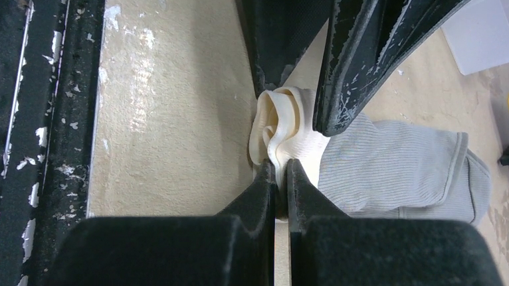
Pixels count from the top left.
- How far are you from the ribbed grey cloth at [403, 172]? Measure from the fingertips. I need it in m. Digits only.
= 0.103
